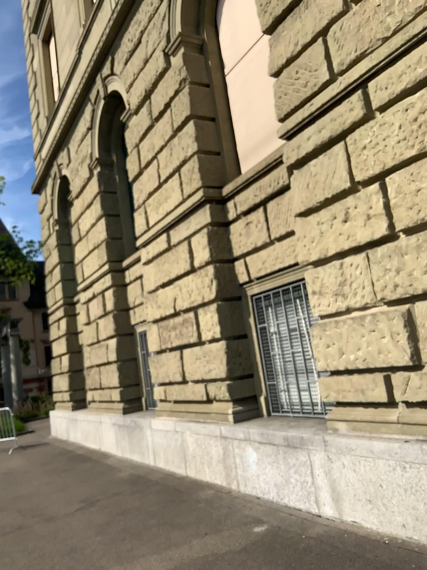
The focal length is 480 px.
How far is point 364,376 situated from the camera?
158 inches

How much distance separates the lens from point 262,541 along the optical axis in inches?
157

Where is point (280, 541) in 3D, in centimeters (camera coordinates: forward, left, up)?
(393, -55, -214)

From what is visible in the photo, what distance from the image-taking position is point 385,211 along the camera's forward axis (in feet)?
12.5

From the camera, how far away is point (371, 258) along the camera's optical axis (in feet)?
13.0

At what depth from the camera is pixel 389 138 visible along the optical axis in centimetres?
374

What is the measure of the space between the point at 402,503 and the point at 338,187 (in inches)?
101

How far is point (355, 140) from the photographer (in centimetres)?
405

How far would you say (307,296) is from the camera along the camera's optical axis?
464 cm

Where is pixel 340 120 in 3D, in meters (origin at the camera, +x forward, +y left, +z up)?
(4.22, -1.12, 1.39)

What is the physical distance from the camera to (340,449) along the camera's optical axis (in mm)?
4160

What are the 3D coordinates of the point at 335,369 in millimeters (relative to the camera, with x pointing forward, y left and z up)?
(4273, -1097, -807)

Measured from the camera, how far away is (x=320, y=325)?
4488mm

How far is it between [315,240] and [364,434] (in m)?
1.74
